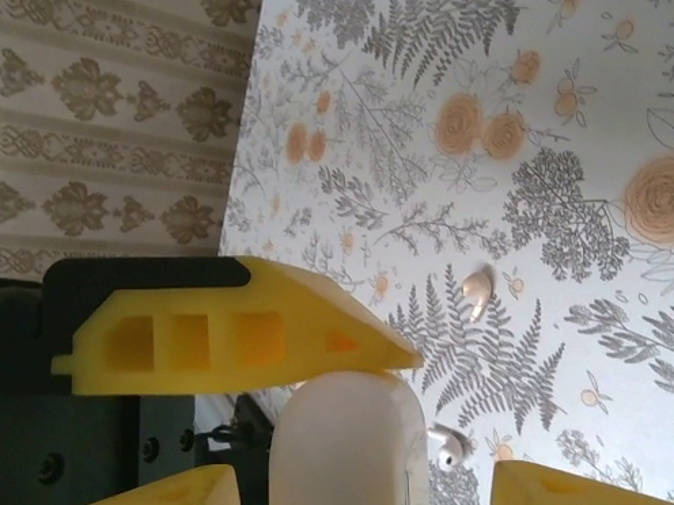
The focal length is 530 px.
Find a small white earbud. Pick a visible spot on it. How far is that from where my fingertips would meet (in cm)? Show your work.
Where the fingertips would meet: at (365, 486), depth ≈ 9.3 cm
Small white earbud: at (453, 455), depth ≈ 34.6 cm
Ahead = object depth − fingertip depth = 34.6 − 9.3 = 25.3 cm
Right of the fingertips ≈ 6.1 cm
Down from the fingertips ≈ 7.6 cm
Distance = √(ahead² + right² + down²) = √(25.3² + 6.1² + 7.6²) = 27.1 cm
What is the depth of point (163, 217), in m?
0.70
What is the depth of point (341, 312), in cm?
9.8
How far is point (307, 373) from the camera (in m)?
0.10
